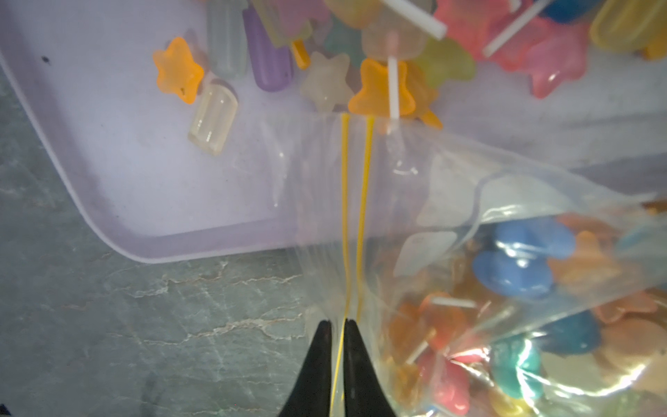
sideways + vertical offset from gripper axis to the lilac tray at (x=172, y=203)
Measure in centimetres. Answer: left 8.8, then up 3.2
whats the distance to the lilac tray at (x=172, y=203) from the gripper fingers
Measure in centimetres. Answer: 10.5
